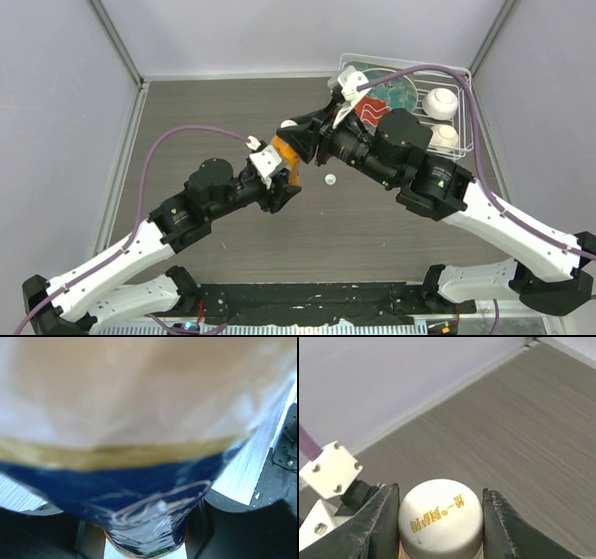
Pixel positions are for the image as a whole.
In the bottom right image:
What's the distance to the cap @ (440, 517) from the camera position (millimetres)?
Roughly 130 mm from the viewpoint.

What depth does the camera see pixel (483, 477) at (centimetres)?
I'd say 69.1 cm.

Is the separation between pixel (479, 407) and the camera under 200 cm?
Yes.

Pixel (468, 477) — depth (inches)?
Its depth is about 27.5 in.

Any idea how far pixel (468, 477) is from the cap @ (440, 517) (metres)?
Somewhere around 0.571 m.

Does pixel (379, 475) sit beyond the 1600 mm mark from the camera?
No.

